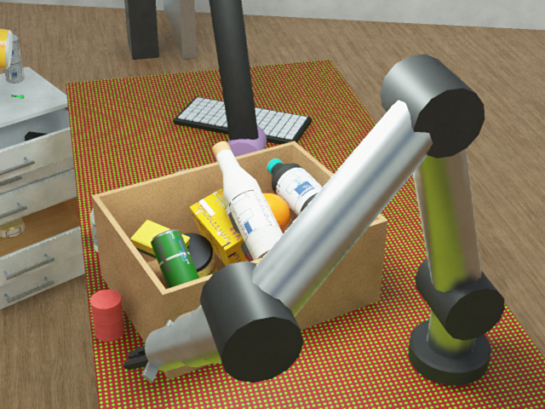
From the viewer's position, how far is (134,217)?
153.4 centimetres

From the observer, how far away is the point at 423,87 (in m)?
1.077

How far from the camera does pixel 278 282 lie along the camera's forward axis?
100.9 centimetres

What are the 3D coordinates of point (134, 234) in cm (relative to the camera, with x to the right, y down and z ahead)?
(-23.6, 5.1, 148.5)

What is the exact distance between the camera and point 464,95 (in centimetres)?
106.6

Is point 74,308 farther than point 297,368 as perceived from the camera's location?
Yes

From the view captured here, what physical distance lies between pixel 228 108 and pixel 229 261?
1.106ft

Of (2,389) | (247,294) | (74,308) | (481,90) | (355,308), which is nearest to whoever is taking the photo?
(247,294)

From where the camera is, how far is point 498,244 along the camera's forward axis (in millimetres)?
2780

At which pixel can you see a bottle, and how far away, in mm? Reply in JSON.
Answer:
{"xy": [247, 204], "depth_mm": 1398}

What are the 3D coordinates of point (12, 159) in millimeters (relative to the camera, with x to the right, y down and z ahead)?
(-680, -117, 2280)

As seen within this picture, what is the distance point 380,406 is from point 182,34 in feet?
9.262

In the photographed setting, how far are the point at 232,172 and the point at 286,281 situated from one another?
46.1cm

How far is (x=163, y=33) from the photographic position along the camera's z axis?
4.188m

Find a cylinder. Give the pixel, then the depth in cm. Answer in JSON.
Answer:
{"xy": [107, 315], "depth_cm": 139.6}

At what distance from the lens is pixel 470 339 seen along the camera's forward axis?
1.340m

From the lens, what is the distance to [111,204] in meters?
1.496

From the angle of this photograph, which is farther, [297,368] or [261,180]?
[261,180]

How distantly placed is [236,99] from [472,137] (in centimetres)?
62.0
